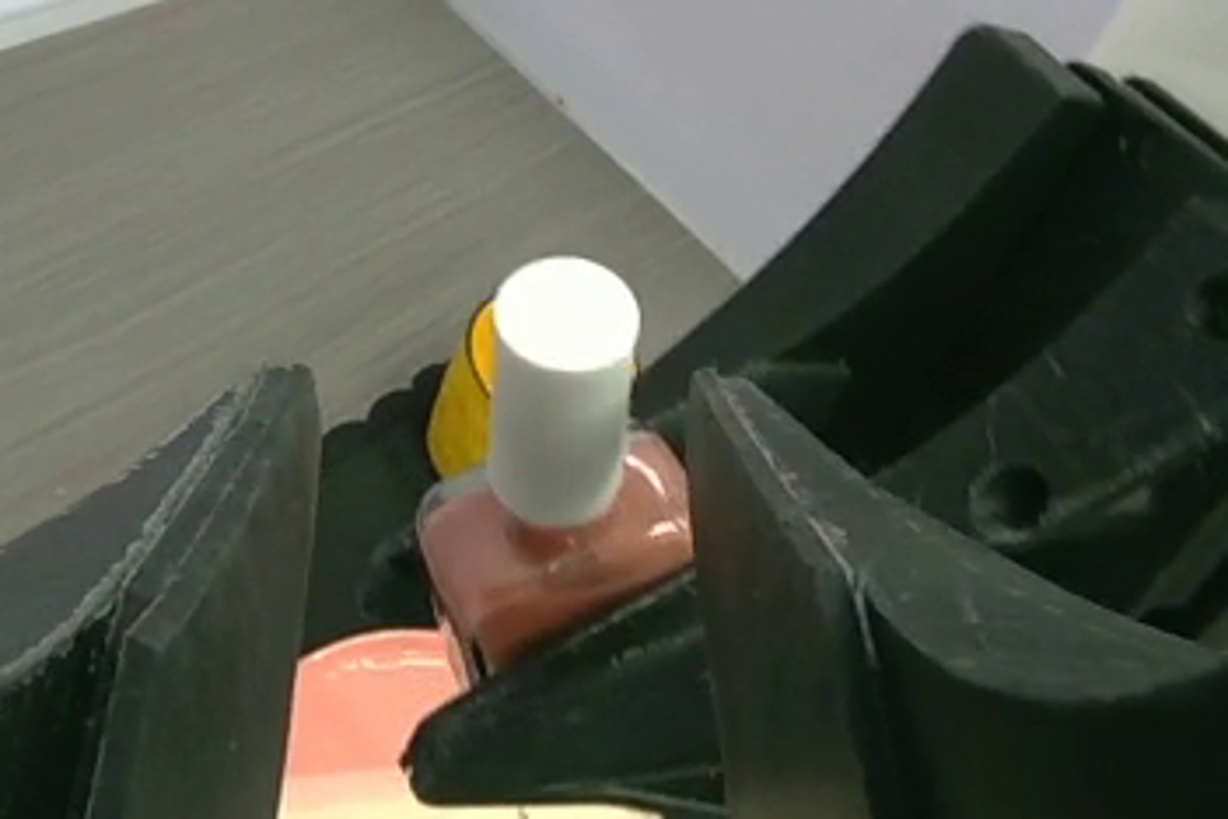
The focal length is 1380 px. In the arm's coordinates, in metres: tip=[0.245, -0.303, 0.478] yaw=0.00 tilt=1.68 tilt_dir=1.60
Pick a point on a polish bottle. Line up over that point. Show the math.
Polish bottle: pixel (572, 526)
Where the gripper would land: (425, 559)
Error right in the image: about 0.015 m
Error up in the image: about 0.000 m
Image right, in the arm's axes = (cos(yaw), sin(yaw)) = (cos(0.00), sin(0.00)) = (1.000, 0.000)
Image up, in the arm's axes = (-sin(yaw), cos(yaw)) = (0.000, 1.000)
Move = error right * image right + error up * image up = 0.015 * (1.000, 0.000) + 0.000 * (0.000, 1.000) = (0.015, 0.000) m
New position = tip + move = (0.245, -0.303) + (0.015, 0.000) = (0.260, -0.303) m
Distance to move = sqrt(0.015^2 + 0.000^2) = 0.015 m
Lined up to begin with (within 0.02 m)? 0.015 < 0.02, so yes
